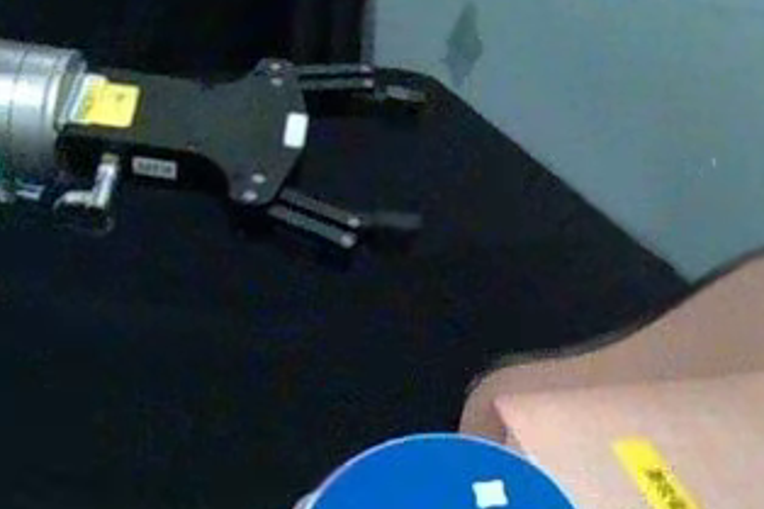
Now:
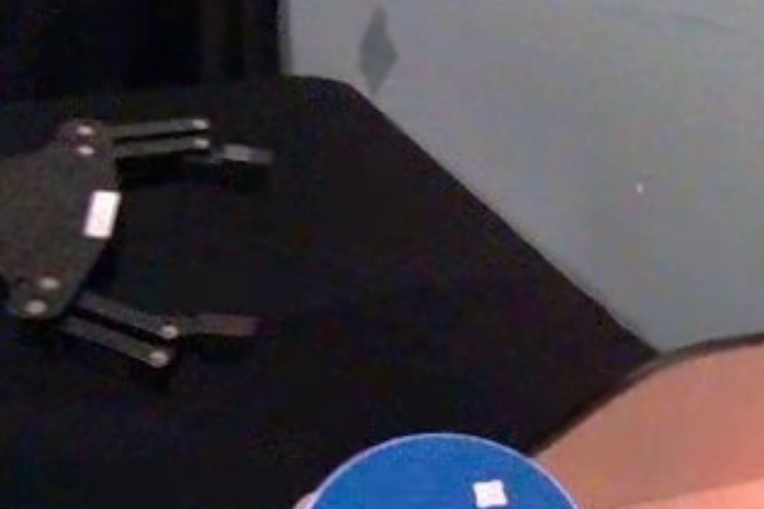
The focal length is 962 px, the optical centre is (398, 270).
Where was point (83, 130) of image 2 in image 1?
[275, 66]
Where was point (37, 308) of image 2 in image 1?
[251, 196]
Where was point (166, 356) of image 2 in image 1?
[351, 241]
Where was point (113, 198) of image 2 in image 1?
[303, 119]
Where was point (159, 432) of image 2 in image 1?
[296, 338]
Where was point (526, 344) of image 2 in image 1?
[605, 292]
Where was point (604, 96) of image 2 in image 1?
[683, 79]
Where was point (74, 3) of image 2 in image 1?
out of view
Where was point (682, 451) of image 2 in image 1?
out of view
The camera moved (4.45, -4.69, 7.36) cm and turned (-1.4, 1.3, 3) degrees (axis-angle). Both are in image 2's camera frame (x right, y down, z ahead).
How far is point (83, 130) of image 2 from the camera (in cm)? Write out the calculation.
Same point in image 1: (275, 66)
Lens distortion: small
Without the rotation = (275, 66) rotated by (1.4, -1.3, -3) degrees = (241, 48)
Parallax in x = 241 − 83 = 158 px
Pixels from centre = 241 − 398 = -157 px
Depth = (focal length × move right − pixels from centre × move ahead) ÷ parallax = (962 × 4.45 − (-157) × 7.36) ÷ 158 = (4280.9 − (-1155.52)) ÷ 158 = 5436.42 ÷ 158 = 34.4 cm
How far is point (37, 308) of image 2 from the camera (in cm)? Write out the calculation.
Same point in image 1: (251, 196)
Lens distortion: small
Without the rotation = (251, 196) rotated by (1.4, -1.3, -3) degrees = (224, 180)
Parallax in x = 224 − 37 = 187 px
Pixels from centre = 224 − 398 = -174 px
Depth = (focal length × move right − pixels from centre × move ahead) ÷ parallax = (962 × 4.45 − (-174) × 7.36) ÷ 187 = (4280.9 − (-1280.64)) ÷ 187 = 5561.54 ÷ 187 = 29.7 cm
